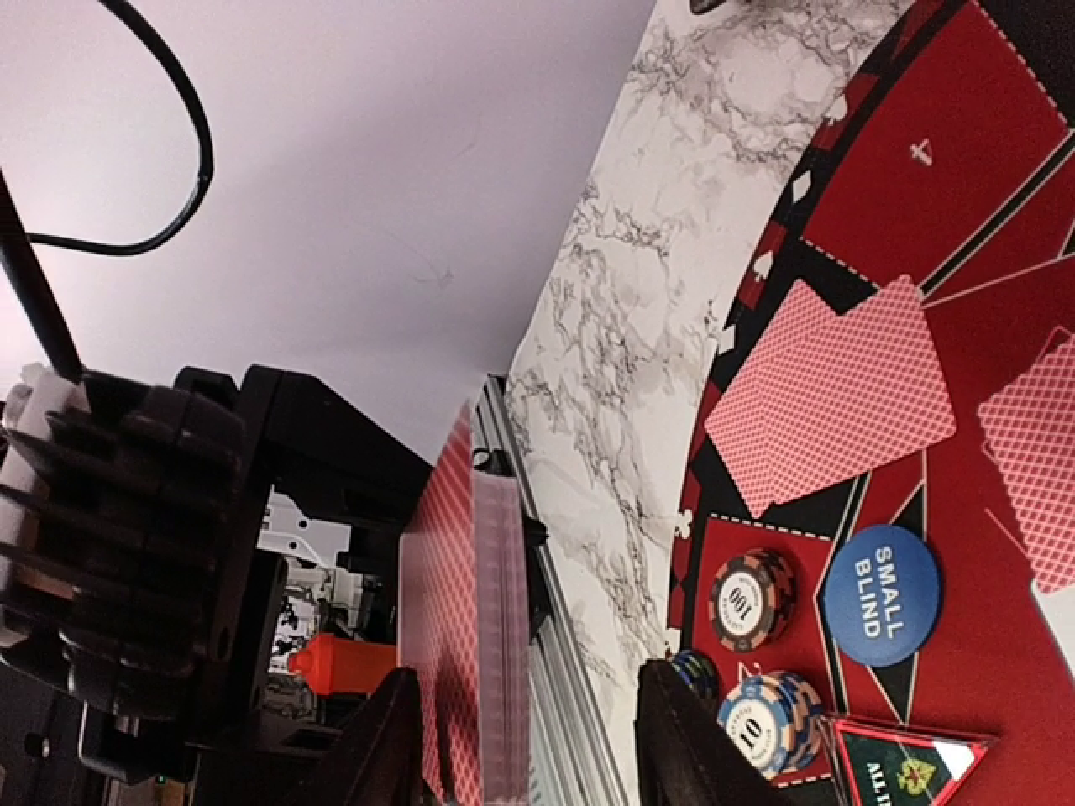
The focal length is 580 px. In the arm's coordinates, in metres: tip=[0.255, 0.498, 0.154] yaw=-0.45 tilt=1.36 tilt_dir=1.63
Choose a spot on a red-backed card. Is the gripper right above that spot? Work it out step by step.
Red-backed card: at (860, 402)
Spot straight below the gripper: (529, 692)
Error right in the image ~ -0.001 m
Error up in the image ~ 0.093 m
Image right, in the arm's axes = (cos(yaw), sin(yaw)) = (cos(-0.45), sin(-0.45)) = (0.900, -0.435)
Image up, in the arm's axes = (-sin(yaw), cos(yaw)) = (0.435, 0.900)
Move = error right * image right + error up * image up = -0.001 * (0.900, -0.435) + 0.093 * (0.435, 0.900) = (0.040, 0.084) m
Goal = tip + move = (0.255, 0.498) + (0.040, 0.084) = (0.295, 0.582) m
Distance to move = sqrt(0.040**2 + 0.084**2) = 0.093 m
Lined up (within 0.02 m)? 0.093 >= 0.02, so no
